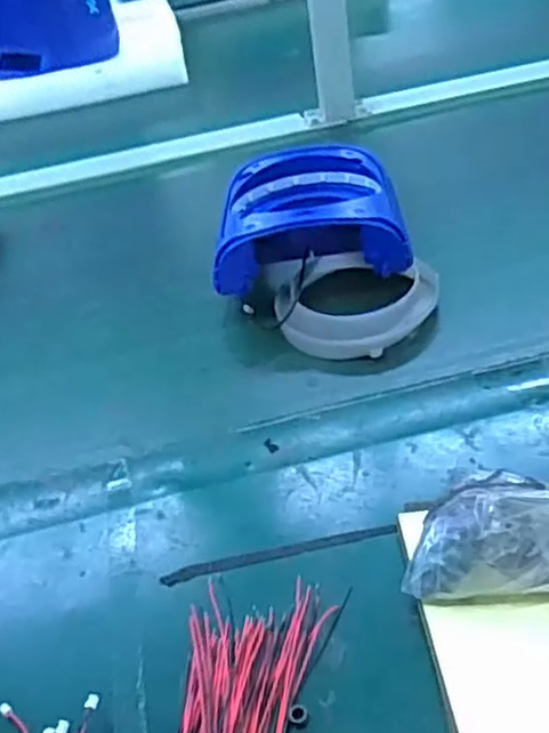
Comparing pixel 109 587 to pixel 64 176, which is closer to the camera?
pixel 109 587

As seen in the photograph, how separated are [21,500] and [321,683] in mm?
269

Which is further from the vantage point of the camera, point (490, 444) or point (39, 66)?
point (39, 66)

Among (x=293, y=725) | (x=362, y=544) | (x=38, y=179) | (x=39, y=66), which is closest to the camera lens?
(x=293, y=725)

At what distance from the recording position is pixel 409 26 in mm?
1383

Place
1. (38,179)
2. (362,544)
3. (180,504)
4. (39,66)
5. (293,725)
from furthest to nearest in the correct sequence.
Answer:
(39,66) → (38,179) → (180,504) → (362,544) → (293,725)

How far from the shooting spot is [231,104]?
3.618ft

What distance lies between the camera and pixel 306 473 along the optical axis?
0.536m

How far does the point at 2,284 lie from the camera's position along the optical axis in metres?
0.809

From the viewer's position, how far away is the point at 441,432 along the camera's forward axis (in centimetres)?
54.7

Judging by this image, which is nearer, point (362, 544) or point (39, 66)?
point (362, 544)

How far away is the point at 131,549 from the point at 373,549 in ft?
0.530

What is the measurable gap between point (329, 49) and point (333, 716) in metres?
0.742

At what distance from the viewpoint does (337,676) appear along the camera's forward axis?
411 millimetres

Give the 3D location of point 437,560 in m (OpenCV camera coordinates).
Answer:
(0.093, 0.110, 0.425)

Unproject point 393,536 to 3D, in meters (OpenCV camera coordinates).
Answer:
(0.076, 0.109, 0.480)

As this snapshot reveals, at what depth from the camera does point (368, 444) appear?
55.2 cm

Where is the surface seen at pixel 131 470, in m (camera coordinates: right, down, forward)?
(-0.104, 0.077, 0.566)

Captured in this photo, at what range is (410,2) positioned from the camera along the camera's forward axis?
1354mm

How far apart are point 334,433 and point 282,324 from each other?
134mm

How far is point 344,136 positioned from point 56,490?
57.7 cm

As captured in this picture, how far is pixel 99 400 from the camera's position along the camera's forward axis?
2.176ft

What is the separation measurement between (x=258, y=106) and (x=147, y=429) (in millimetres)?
631
